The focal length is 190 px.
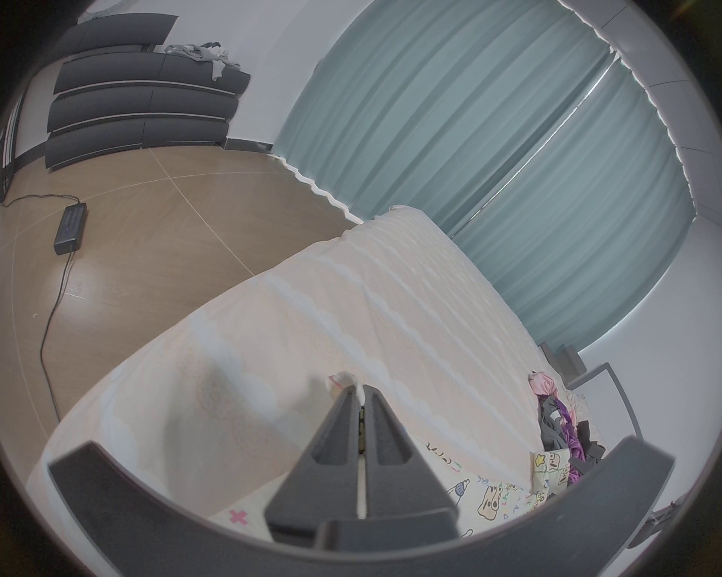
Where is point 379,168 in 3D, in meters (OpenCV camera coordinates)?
(0.136, -0.856, 1.265)

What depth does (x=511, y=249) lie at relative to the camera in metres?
1.130

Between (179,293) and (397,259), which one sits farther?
(179,293)

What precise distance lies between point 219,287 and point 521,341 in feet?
3.744

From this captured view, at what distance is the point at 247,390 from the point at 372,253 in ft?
0.810

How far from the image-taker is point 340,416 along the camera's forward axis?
67 millimetres

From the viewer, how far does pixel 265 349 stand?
0.116 metres

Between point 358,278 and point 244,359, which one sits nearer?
point 244,359

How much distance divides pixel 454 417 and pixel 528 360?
2.125 ft

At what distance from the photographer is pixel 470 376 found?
0.238 meters

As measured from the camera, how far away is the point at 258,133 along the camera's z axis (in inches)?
46.33

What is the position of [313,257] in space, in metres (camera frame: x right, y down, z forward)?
(-0.057, -0.036, 0.230)

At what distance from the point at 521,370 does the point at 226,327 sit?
2.114ft

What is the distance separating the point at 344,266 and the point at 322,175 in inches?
59.72

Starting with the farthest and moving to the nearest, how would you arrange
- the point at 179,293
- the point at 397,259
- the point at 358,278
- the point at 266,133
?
the point at 266,133, the point at 179,293, the point at 397,259, the point at 358,278

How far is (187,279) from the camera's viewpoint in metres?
0.471

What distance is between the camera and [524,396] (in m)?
0.322

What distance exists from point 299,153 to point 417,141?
3.109 feet

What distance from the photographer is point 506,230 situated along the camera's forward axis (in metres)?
1.092

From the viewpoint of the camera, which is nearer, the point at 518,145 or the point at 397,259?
the point at 397,259

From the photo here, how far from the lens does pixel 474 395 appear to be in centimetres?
21.4

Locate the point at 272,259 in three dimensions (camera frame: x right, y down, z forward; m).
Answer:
(-0.358, -0.115, 0.746)

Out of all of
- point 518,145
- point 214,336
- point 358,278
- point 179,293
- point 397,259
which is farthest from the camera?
point 518,145
